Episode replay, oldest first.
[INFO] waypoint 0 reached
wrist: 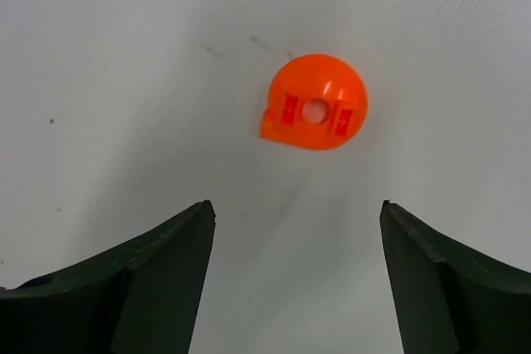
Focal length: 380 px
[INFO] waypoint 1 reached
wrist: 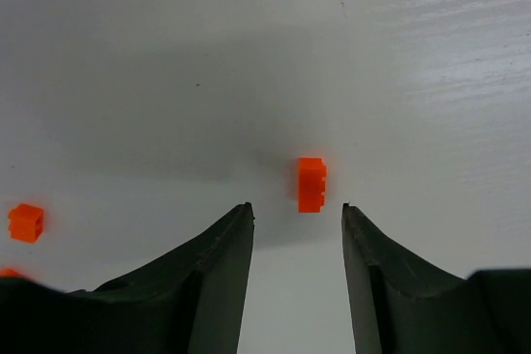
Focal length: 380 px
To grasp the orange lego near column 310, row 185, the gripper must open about 1.2 cm.
